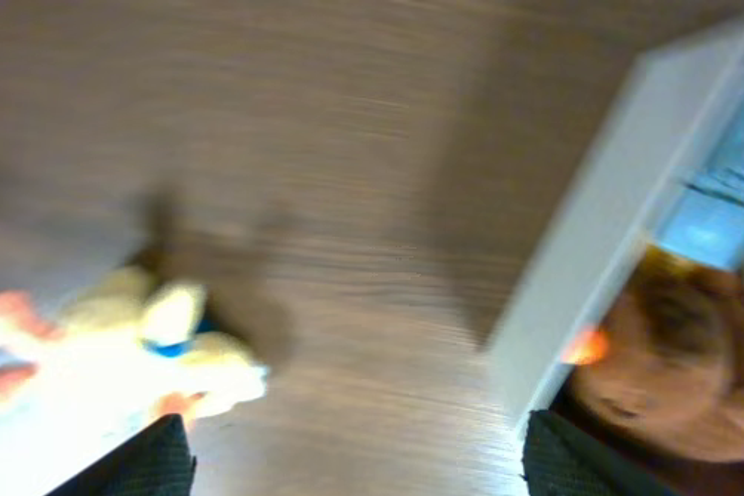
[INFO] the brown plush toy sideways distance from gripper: 5.8 inches right.
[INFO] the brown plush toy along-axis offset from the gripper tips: 3.9 inches.
